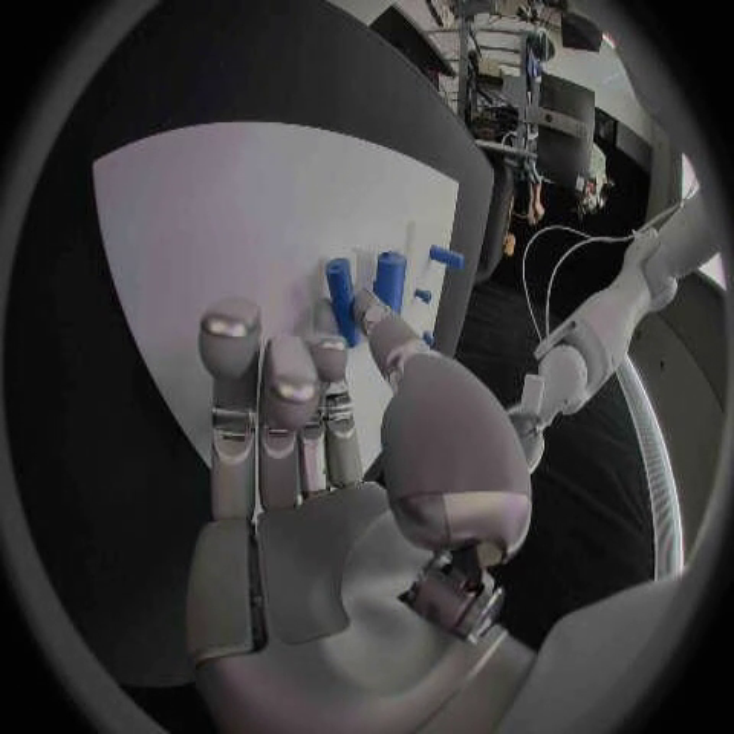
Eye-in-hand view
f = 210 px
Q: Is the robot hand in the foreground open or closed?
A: The hand looks open, with its fingers extended rather than closed into a fist.
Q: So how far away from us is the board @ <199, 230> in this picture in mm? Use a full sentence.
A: The picture puts the board @ <199, 230> at a depth of 67 millimeters.
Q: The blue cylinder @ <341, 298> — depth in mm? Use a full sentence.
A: The depth of the blue cylinder @ <341, 298> is 129 millimeters.
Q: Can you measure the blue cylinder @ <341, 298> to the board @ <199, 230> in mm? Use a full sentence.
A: A straight line from the blue cylinder @ <341, 298> to the board @ <199, 230> would be 87 millimeters long.
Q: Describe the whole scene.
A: A grey robotic hand reaches over a white panel on a dark surface, with several blue cylindrical pieces of different sizes near its fingertips. Another pale robot arm is visible on the right. Behind it are shelving or a metal frame and assorted equipment in a cluttered room.
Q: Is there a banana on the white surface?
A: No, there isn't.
